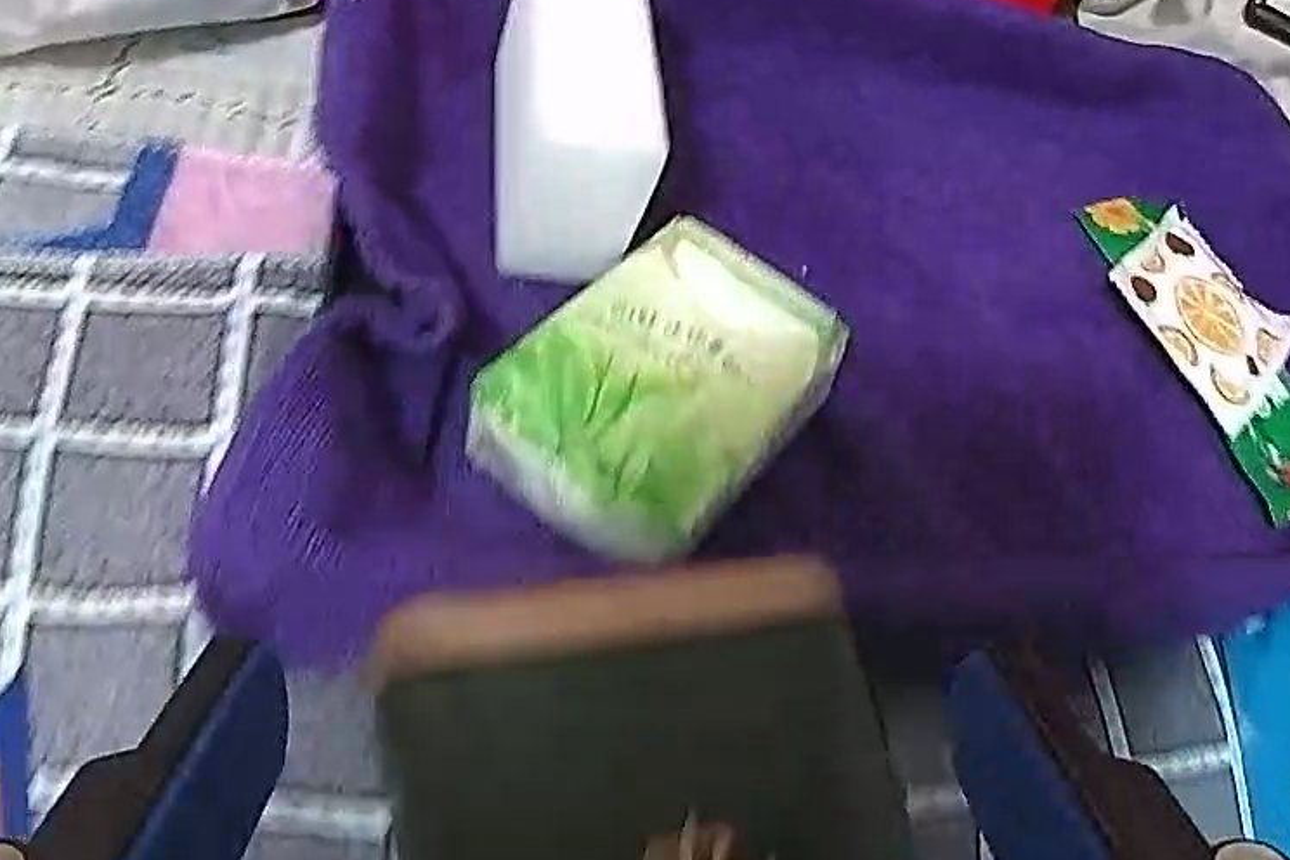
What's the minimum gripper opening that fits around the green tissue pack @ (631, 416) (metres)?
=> Maybe 0.055 m.
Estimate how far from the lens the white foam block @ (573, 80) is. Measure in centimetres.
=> Depth: 23.3 cm.
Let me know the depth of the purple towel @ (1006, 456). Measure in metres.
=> Depth: 0.271 m.
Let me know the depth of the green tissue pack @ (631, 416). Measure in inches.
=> That's 8.6 in.
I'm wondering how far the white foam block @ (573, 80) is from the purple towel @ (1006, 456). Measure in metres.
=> They're about 0.148 m apart.
